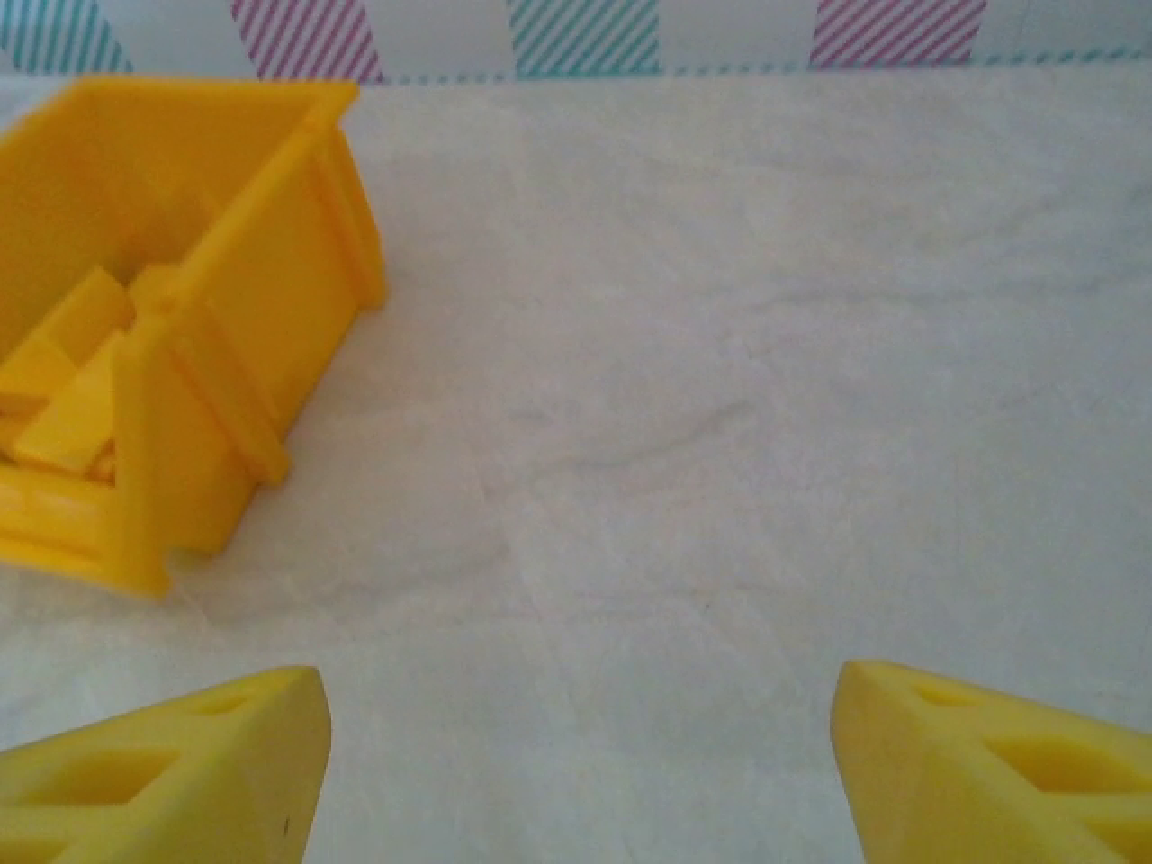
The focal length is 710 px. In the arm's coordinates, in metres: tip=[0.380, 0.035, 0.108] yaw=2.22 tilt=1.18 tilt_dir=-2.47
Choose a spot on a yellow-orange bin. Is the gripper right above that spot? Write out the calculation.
Yellow-orange bin: pixel (193, 260)
Where the gripper would land: (607, 849)
Gap right in the image ≈ -0.105 m
Gap up in the image ≈ 0.128 m
Image right, in the arm's axes = (cos(yaw), sin(yaw)) = (cos(2.22), sin(2.22)) = (-0.605, 0.797)
Image up, in the arm's axes = (-sin(yaw), cos(yaw)) = (-0.797, -0.605)
Move = gap right × image right + gap up × image up = -0.105 × (-0.605, 0.797) + 0.128 × (-0.797, -0.605) = (-0.038, -0.161) m
New position = tip + move = (0.380, 0.035) + (-0.038, -0.161) = (0.342, -0.126) m
Distance to move = √((-0.038)² + (-0.161)²) = 0.165 m
Lined up (within 0.02 m)? 0.165 ≥ 0.02, so no
